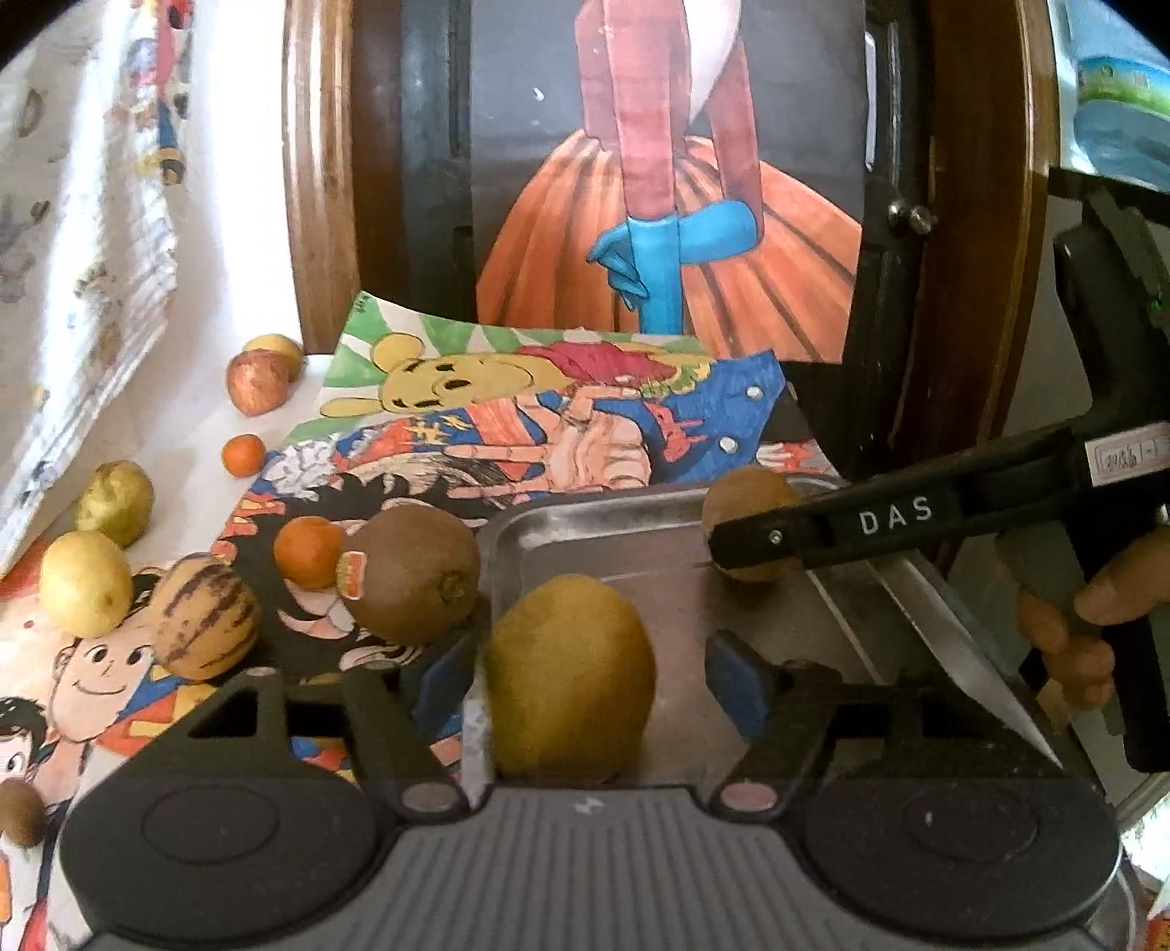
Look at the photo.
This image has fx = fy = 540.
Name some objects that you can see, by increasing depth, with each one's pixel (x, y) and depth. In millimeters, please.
pale yellow fruit: [570, 668], 139 mm
striped pepino melon: [205, 619], 162 mm
brown round fruit: [409, 575], 183 mm
metal tray: [877, 621], 209 mm
brown round fruit: [308, 550], 223 mm
brown round fruit: [243, 456], 320 mm
pale yellow fruit: [293, 354], 473 mm

